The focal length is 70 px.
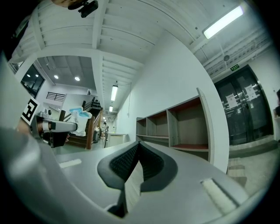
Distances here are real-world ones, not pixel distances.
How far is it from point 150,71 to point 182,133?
1.13 m

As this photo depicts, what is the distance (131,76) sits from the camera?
80.29 inches

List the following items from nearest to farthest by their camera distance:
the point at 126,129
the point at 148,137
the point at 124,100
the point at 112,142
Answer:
the point at 148,137 < the point at 112,142 < the point at 126,129 < the point at 124,100

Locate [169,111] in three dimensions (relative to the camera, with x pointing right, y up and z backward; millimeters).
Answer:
(224, -4, -492)

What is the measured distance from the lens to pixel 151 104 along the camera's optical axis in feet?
3.08

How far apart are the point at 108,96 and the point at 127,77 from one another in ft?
5.37

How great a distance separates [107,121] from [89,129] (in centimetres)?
306.5

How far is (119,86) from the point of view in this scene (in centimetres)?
247.0

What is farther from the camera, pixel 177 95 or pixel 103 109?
pixel 103 109

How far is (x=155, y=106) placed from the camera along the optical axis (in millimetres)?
858

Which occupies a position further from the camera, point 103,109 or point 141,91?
point 103,109

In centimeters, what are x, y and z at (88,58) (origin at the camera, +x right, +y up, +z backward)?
(-332.3, 331.9, -289.1)

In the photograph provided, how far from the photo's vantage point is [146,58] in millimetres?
1391

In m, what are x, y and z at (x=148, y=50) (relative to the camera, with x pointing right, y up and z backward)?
(0.202, 1.423, -1.220)

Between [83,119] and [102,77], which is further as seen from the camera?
[102,77]

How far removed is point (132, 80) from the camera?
7.014 ft

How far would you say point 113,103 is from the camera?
3.80 m

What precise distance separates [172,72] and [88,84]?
7.19 m

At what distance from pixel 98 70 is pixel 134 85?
3.744ft

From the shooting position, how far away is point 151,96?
3.196 ft

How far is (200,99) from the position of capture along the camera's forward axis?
1.042ft

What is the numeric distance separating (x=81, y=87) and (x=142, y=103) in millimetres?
7472

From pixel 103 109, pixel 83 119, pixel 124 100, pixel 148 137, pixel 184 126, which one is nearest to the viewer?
pixel 83 119
